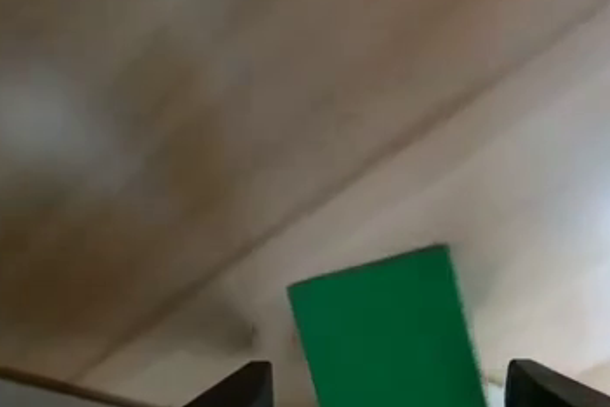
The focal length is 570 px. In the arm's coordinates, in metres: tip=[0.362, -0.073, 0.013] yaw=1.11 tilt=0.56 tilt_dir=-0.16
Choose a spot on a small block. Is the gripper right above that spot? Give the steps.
Small block: at (391, 366)
Going straight down, the gripper lands at: (397, 385)
Offset right in the picture ~ -0.002 m
Offset up in the picture ~ 0.009 m
Picture right, in the arm's axes = (cos(yaw), sin(yaw)) = (cos(1.11), sin(1.11)) = (0.445, 0.896)
Picture up, in the arm's axes = (-sin(yaw), cos(yaw)) = (-0.896, 0.445)
Move = offset right * picture right + offset up * picture up = -0.002 * (0.445, 0.896) + 0.009 * (-0.896, 0.445) = (-0.009, 0.002) m
Target = tip + move = (0.362, -0.073) + (-0.009, 0.002) = (0.353, -0.071) m
Length of the move = sqrt((-0.009)**2 + 0.002**2) = 0.009 m
Lined up (within 0.02 m)? 0.009 < 0.02, so yes
